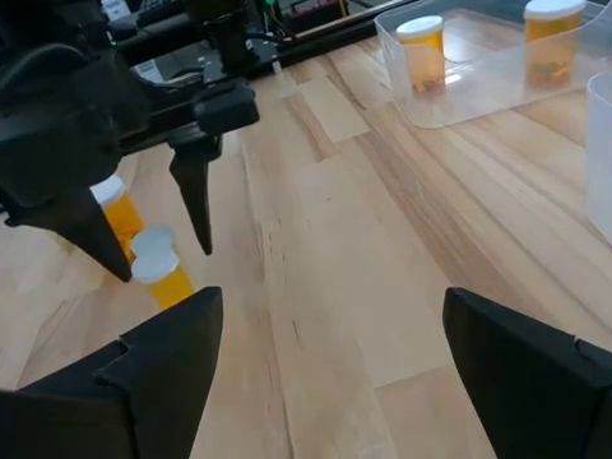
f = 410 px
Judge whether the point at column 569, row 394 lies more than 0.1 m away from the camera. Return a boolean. false
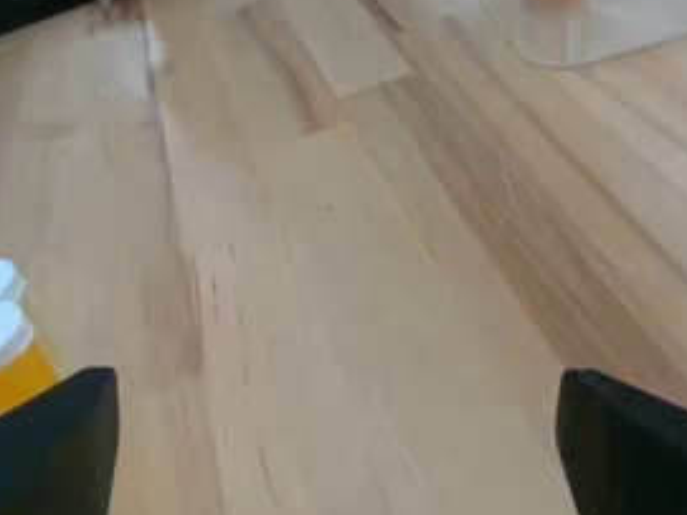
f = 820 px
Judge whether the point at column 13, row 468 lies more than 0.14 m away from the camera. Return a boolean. false
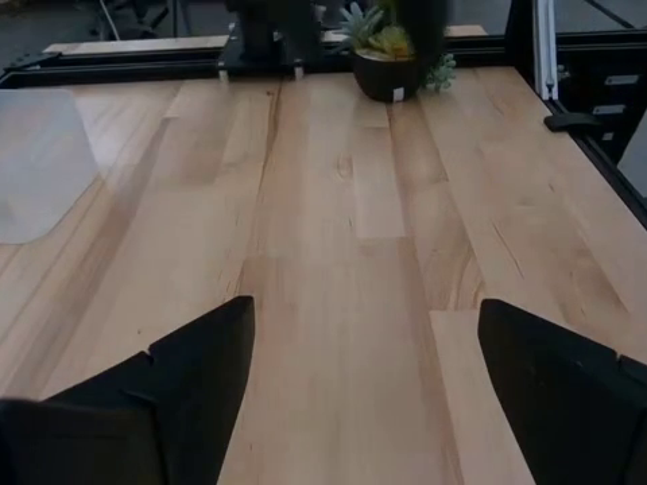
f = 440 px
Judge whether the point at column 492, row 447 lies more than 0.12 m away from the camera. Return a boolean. true
